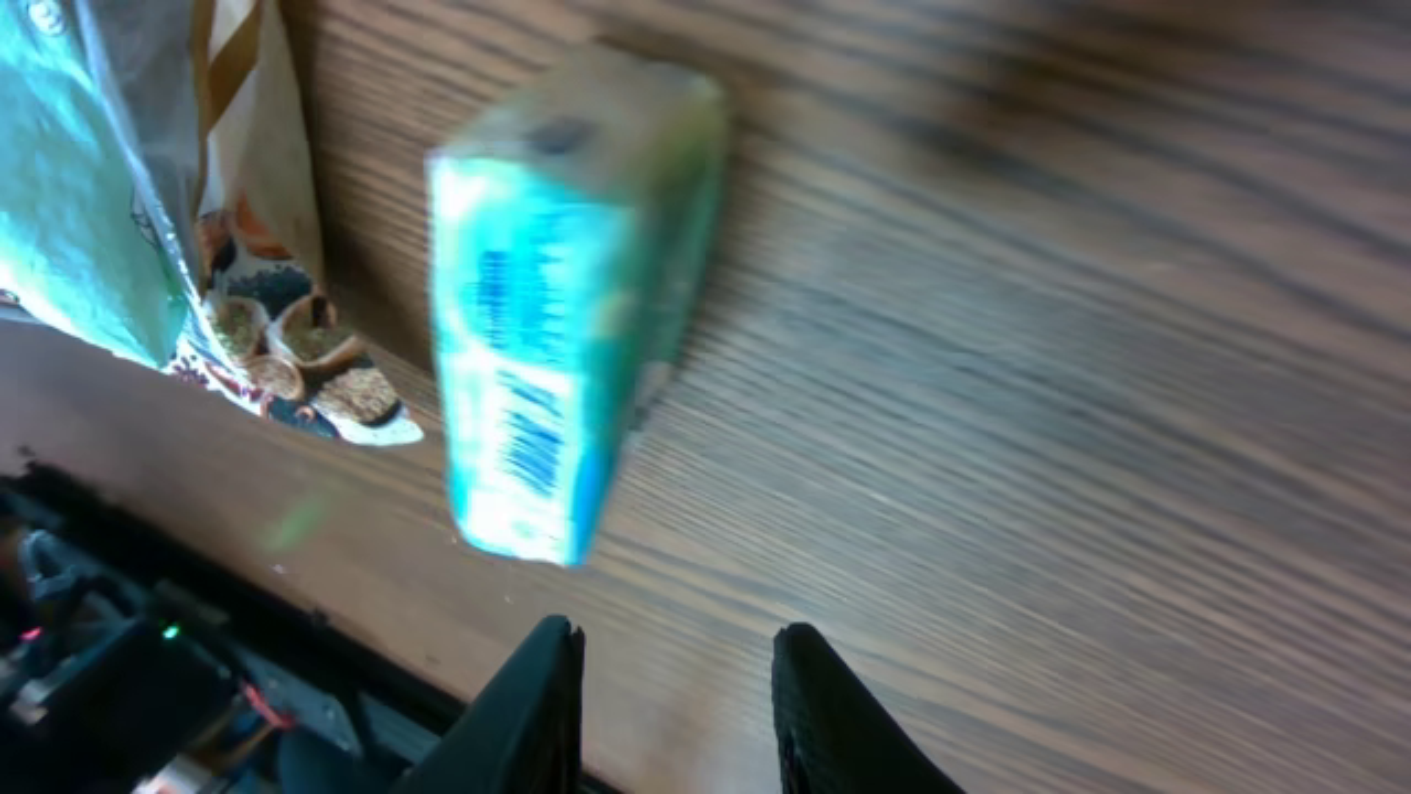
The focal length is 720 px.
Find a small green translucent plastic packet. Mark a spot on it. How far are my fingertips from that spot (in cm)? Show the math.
Where the fingertips would meet: at (697, 657), depth ≈ 9.5 cm
Small green translucent plastic packet: at (576, 177), depth ≈ 8.4 cm
Forward = object depth - fingertip depth = 8.4 - 9.5 = -1.1 cm
Right of the fingertips ≈ -1.4 cm
Down from the fingertips ≈ -6.0 cm
Straight-line distance = √(forward² + right² + down²) = √((-1.1)² + (-1.4)² + (-6.0)²) = 6.3 cm
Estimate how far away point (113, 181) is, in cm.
12.3
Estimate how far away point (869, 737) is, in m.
0.064
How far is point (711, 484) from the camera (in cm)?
17.6
